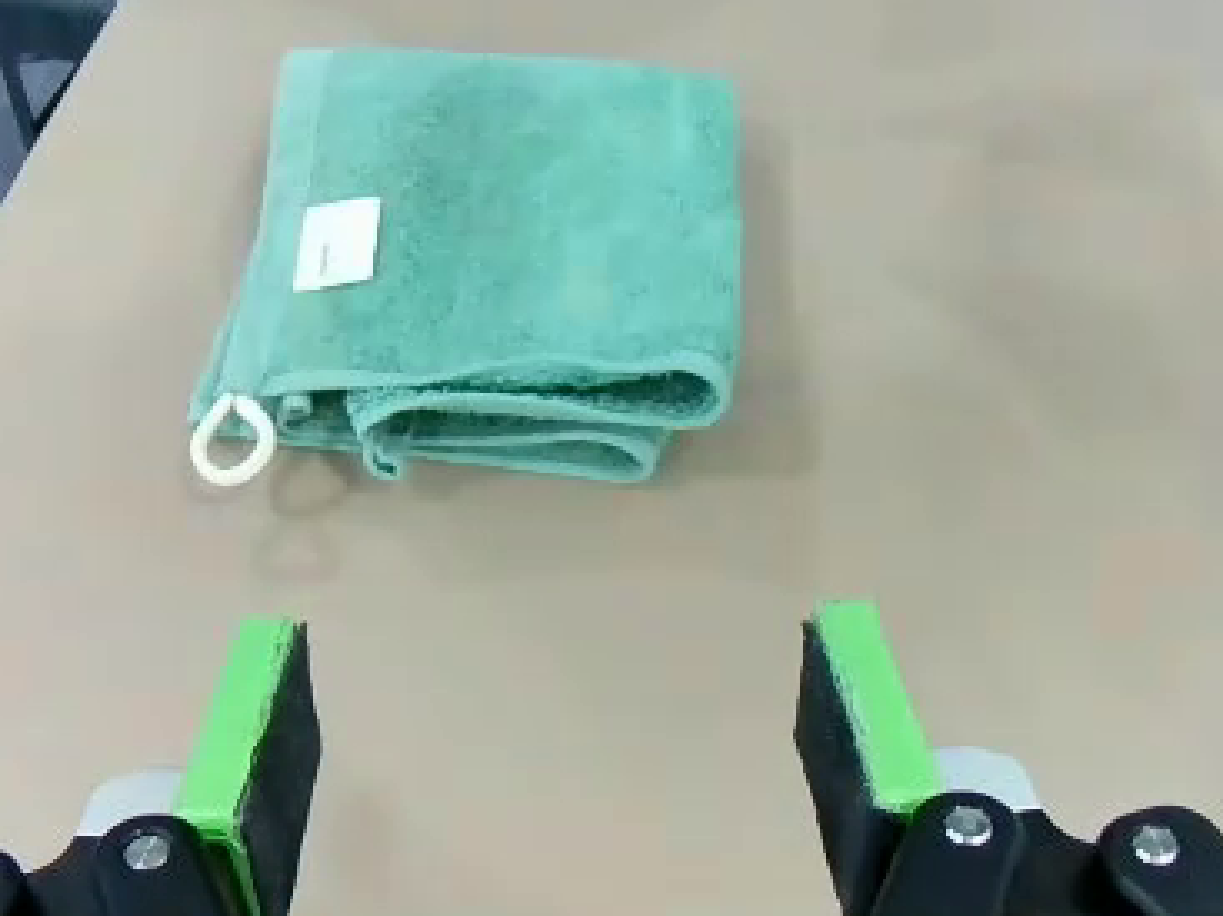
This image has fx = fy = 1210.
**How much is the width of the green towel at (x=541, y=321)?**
17.4 cm.

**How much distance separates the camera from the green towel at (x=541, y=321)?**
39.6 cm.

